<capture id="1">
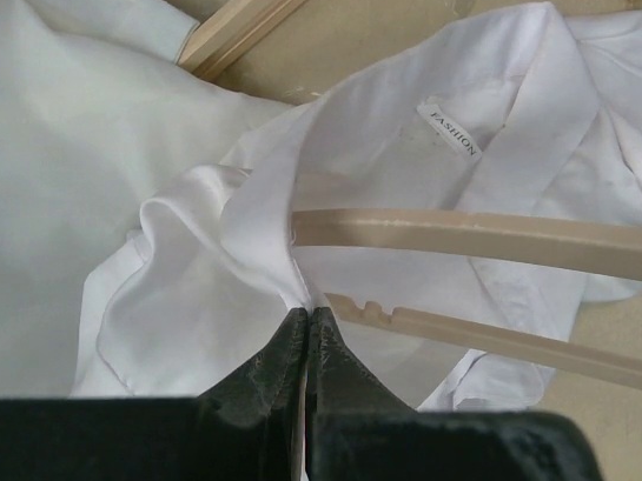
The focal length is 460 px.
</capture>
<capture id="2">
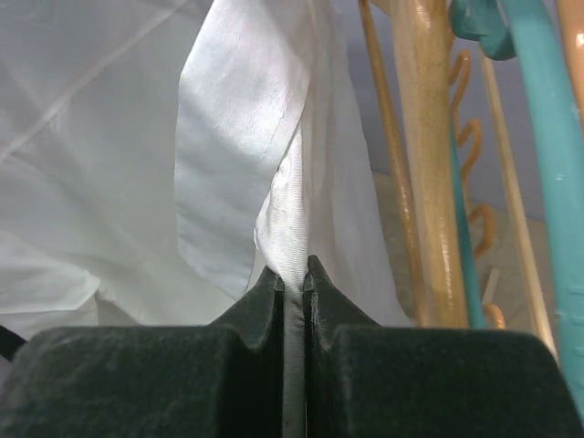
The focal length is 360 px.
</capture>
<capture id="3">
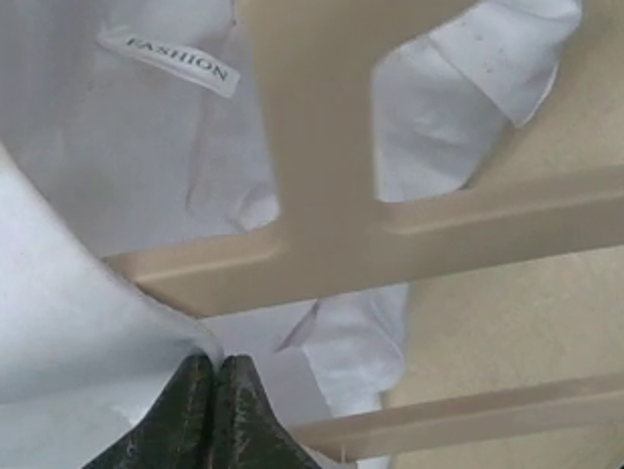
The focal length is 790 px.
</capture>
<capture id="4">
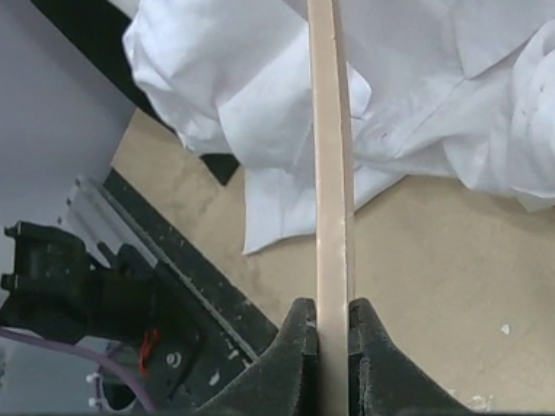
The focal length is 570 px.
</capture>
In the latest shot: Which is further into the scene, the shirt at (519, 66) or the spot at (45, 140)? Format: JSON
{"estimate": "spot at (45, 140)"}

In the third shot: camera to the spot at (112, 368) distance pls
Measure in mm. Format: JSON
{"estimate_mm": 146}

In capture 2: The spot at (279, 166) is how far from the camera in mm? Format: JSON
{"estimate_mm": 122}

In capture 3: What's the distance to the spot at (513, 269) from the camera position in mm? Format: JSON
{"estimate_mm": 371}

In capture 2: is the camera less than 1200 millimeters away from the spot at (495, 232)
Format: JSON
{"estimate": true}

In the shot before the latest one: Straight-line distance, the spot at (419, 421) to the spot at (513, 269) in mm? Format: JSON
{"estimate_mm": 180}

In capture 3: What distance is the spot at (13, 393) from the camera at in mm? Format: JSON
{"estimate_mm": 152}

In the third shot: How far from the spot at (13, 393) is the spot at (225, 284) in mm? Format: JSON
{"estimate_mm": 52}

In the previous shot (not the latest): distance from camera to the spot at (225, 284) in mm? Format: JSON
{"estimate_mm": 137}

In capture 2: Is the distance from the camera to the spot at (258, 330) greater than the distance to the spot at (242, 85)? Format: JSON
{"estimate": false}

